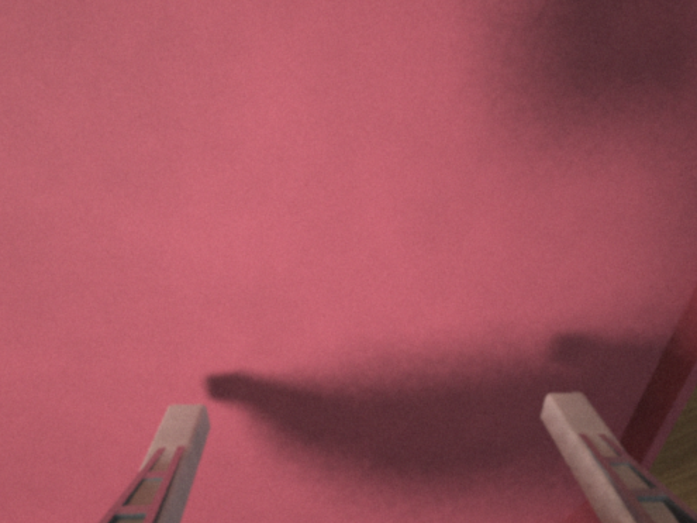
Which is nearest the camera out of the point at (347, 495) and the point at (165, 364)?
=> the point at (165, 364)
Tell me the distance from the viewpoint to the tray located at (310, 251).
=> 119 mm
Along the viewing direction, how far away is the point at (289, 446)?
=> 148 mm
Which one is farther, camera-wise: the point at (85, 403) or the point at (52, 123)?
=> the point at (85, 403)
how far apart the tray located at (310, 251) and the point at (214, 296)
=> 28 mm
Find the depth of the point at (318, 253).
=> 120 mm
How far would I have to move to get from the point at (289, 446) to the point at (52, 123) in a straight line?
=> 113 mm
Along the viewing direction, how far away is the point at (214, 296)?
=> 118 mm
